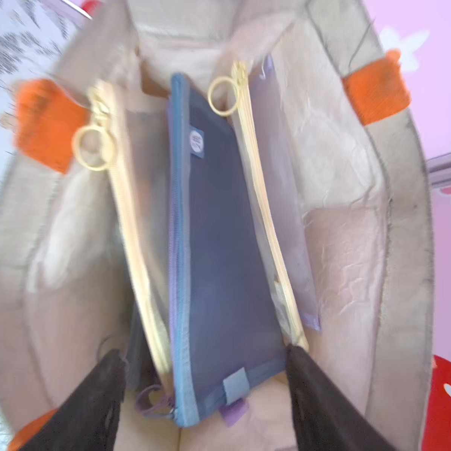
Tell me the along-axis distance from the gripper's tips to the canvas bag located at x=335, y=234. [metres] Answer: 0.147
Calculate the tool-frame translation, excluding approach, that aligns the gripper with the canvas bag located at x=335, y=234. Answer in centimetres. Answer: right 12.3, down 2.9
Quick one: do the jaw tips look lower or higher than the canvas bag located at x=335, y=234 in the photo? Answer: lower
